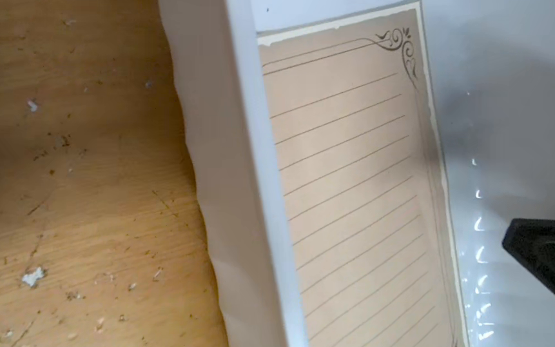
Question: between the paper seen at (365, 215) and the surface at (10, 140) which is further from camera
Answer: paper seen at (365, 215)

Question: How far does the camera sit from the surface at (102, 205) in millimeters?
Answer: 156

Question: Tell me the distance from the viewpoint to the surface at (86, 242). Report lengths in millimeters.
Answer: 152

